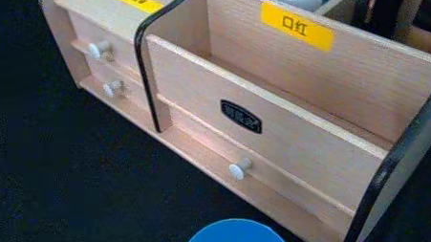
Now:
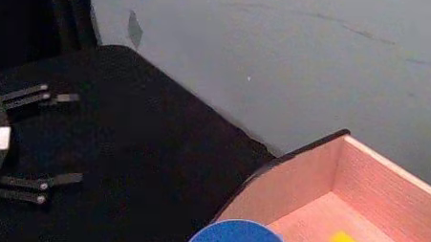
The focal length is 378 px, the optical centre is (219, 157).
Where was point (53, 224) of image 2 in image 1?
out of view
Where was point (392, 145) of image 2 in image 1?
out of view
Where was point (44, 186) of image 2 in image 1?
out of view
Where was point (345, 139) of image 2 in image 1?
out of view
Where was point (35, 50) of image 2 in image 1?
out of view
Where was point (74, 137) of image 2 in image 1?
out of view
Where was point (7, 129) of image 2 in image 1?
out of view
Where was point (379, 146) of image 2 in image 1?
out of view
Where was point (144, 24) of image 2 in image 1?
out of view
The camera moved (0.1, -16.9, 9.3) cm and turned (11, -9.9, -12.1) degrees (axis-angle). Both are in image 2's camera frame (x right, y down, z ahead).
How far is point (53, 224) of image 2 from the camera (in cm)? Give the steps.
In image 1: out of view, so can't triangulate
Depth ≈ 39.2 cm
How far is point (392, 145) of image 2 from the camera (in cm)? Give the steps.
In image 1: out of view, so can't triangulate
Depth ≈ 33.6 cm
